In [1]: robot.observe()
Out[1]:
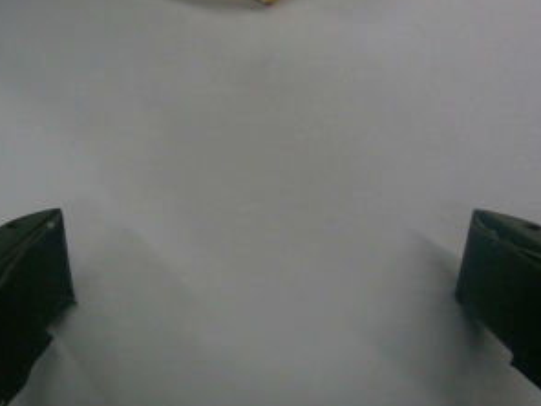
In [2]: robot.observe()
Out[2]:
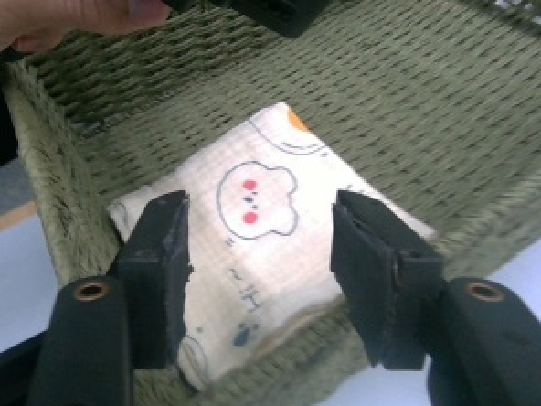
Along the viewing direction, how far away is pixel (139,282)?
7.1 cm.
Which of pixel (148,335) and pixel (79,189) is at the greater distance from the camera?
Pixel (79,189).
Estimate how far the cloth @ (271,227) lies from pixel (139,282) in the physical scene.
16.2 cm.
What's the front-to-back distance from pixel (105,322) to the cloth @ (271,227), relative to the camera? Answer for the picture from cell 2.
17.2 cm.
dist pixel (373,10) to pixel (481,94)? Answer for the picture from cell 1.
4.7 cm.
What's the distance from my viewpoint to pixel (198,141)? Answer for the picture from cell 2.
29.7 cm.
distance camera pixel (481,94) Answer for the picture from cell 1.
13.1 cm.
